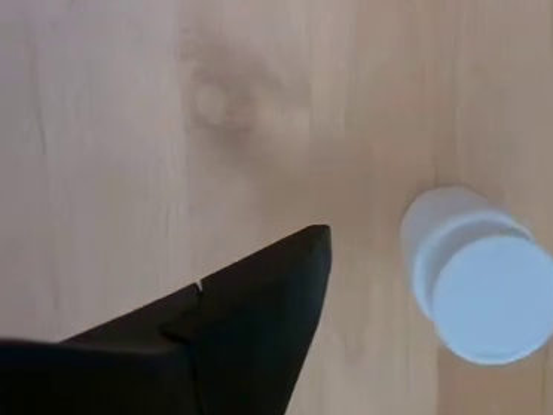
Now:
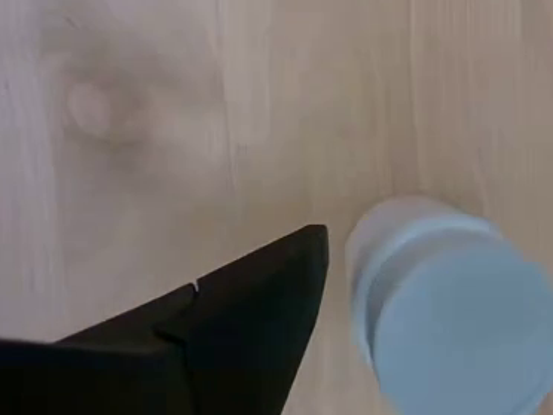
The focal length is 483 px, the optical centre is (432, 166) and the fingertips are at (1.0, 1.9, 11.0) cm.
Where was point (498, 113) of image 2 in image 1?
[525, 118]
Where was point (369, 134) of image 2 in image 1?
[420, 134]
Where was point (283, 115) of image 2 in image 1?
[354, 114]
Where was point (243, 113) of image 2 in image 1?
[324, 109]
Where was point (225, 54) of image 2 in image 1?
[312, 63]
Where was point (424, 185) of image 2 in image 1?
[462, 176]
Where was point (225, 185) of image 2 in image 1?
[309, 166]
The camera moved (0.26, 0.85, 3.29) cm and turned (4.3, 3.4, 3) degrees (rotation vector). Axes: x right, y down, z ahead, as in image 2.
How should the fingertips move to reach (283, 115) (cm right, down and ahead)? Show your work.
Same point in image 1: (354, 114)
Lens distortion: small
Without the rotation = (354, 114) rotated by (-4.3, -3.4, -3) degrees = (323, 155)
Disparity in x = 323 - 283 = 40 px
Pixels from centre = 323 - 432 = -109 px
Depth = (focal length * move right - pixels from centre * move ahead) / disparity = (483 * 0.26 - (-109) * 3.29) / 40 = (125.58 - (-358.61)) / 40 = 484.19 / 40 = 12.1 cm
Right of the camera = (x - centre x) * depth / focal length = (283 - 432) * 12.1 / 483 = -3.7 cm
Down from the camera = (y - centre y) * depth / focal length = (115 - 166) * 12.1 / 483 = -1.3 cm
From the fingertips = (right, down, depth) - fingertips = (-3.7, -1.3, 12.1) - (1.0, 1.9, 11.0) = (-4.7, -3.2, 1.1) cm
Is that point where the fingertips would close? no
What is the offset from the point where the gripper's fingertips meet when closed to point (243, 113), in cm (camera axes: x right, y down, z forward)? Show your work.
Same point in image 1: (324, 109)
Lens distortion: small
Without the rotation = (324, 109) rotated by (-4.3, -3.4, -3) degrees = (292, 151)
Disparity in x = 292 - 243 = 49 px
Pixels from centre = 292 - 432 = -140 px
Depth = (focal length * move right - pixels from centre * move ahead) / disparity = (483 * 0.26 - (-140) * 3.29) / 49 = (125.58 - (-460.6)) / 49 = 586.18 / 49 = 12.0 cm
Right of the camera = (x - centre x) * depth / focal length = (243 - 432) * 12.0 / 483 = -4.7 cm
Down from the camera = (y - centre y) * depth / focal length = (113 - 166) * 12.0 / 483 = -1.3 cm
From the fingertips = (right, down, depth) - fingertips = (-4.7, -1.3, 12.0) - (1.0, 1.9, 11.0) = (-5.7, -3.2, 1.0) cm
Is that point where the fingertips would close? no
